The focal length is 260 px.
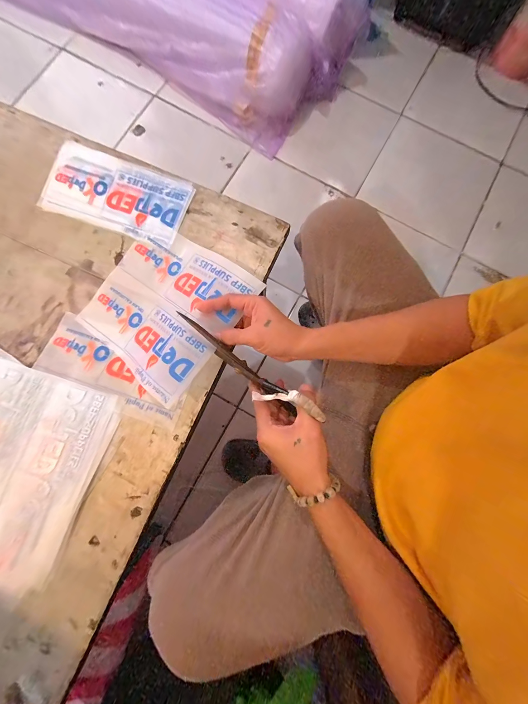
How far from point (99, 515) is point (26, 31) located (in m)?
1.544

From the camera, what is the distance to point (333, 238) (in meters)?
0.380

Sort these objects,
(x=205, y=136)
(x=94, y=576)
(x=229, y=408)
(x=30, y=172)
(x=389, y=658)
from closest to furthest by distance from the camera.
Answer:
(x=389, y=658)
(x=94, y=576)
(x=30, y=172)
(x=229, y=408)
(x=205, y=136)

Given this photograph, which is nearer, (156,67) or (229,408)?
(229,408)

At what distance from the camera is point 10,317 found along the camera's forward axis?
41.8 centimetres

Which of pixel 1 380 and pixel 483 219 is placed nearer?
pixel 1 380

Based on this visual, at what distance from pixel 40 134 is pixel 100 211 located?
0.570 feet

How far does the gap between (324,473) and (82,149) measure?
2.060 ft

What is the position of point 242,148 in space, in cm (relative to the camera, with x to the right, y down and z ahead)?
(-7.4, -68.8, 87.0)

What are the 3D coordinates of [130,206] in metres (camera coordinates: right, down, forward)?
(-0.223, -0.243, 0.429)

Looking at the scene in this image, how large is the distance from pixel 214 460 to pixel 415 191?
1405 millimetres

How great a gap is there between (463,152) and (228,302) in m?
1.296

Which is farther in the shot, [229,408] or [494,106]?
[494,106]

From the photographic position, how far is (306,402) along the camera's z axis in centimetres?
30.1

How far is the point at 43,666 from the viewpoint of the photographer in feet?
1.079

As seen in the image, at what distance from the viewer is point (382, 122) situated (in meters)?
0.963

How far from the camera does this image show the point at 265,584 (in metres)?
0.328

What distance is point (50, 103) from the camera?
3.016 feet

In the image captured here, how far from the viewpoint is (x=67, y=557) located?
1.144ft

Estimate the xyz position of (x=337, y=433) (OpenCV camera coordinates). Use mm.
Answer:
(106, 117, 371)

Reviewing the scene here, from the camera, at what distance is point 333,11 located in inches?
29.21

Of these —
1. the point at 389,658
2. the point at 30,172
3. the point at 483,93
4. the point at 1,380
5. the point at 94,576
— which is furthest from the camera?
the point at 483,93

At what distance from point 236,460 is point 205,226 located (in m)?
0.577
